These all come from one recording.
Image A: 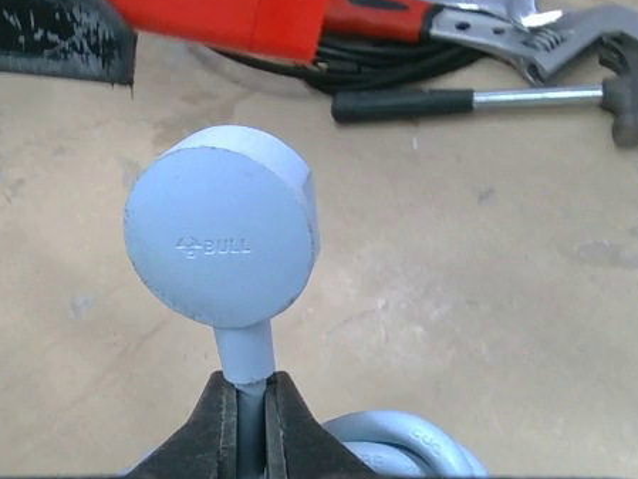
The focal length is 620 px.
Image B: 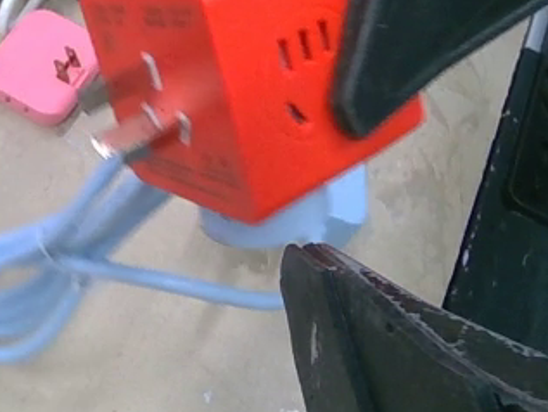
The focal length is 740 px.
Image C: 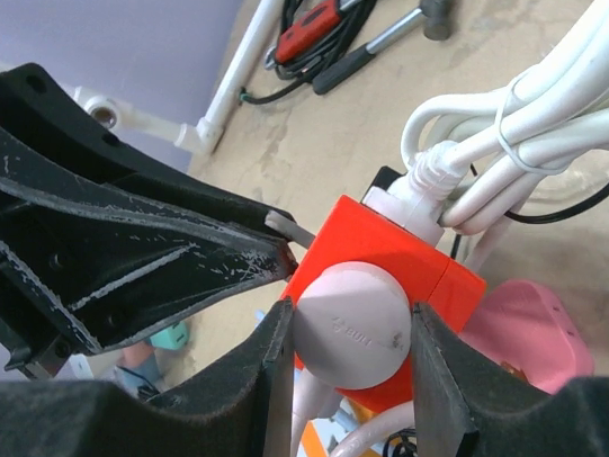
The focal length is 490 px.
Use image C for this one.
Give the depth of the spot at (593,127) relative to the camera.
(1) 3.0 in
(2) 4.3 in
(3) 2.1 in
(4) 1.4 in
2
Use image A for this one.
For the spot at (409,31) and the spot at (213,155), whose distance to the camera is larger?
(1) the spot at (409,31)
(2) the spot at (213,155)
1
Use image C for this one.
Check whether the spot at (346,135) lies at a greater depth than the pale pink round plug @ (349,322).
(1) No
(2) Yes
2
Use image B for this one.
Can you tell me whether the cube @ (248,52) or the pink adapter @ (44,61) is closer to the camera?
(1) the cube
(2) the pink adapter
1
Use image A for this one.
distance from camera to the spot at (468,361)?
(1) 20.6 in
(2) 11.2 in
2
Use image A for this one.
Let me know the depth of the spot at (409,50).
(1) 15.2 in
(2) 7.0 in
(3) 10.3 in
1
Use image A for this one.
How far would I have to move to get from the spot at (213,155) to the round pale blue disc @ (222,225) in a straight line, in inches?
0.5 in
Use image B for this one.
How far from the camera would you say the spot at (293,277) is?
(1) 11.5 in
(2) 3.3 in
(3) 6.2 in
3
